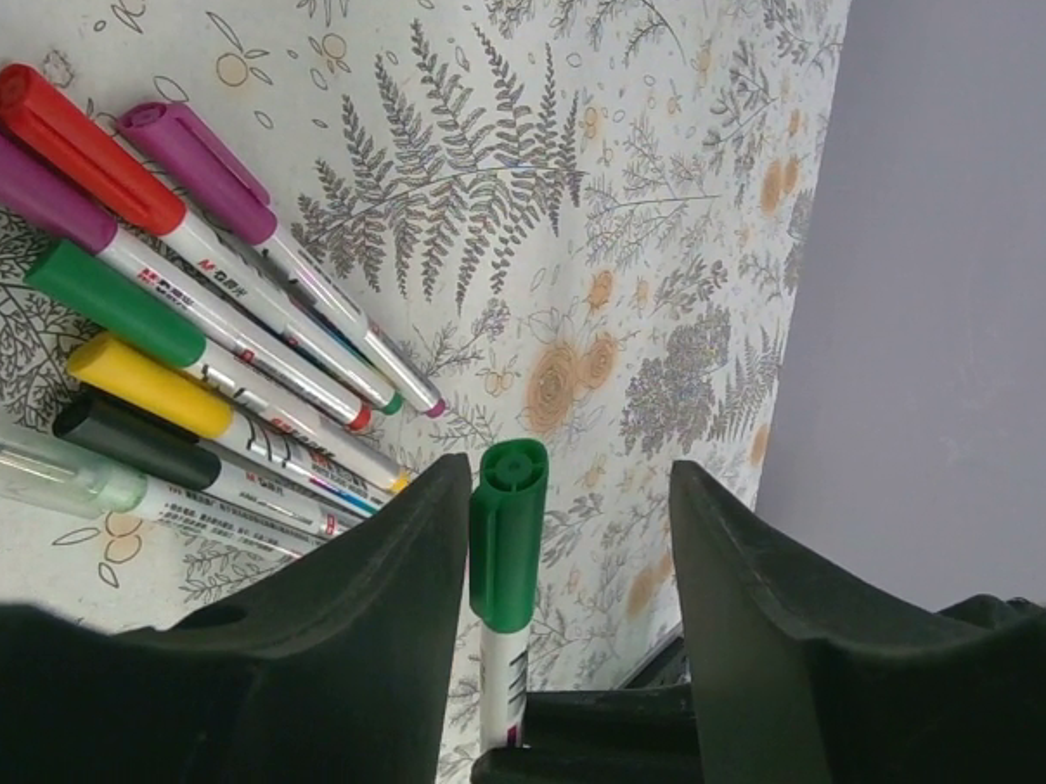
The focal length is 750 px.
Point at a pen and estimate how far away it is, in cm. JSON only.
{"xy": [168, 134], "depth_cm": 16.9}
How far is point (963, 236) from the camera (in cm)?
62.9
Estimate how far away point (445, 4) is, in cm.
24.4
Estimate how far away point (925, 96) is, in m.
0.627
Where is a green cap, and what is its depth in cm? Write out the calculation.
Pixel: (506, 506)
Edges: (470, 531), (541, 538)
Size in pixels = √((541 - 470)² + (538 - 531)²) = 71 px
True size ≈ 1.3 cm
Distance = focal length · true size / size in pixels = 750 · 1.3 / 71 = 13.7 cm
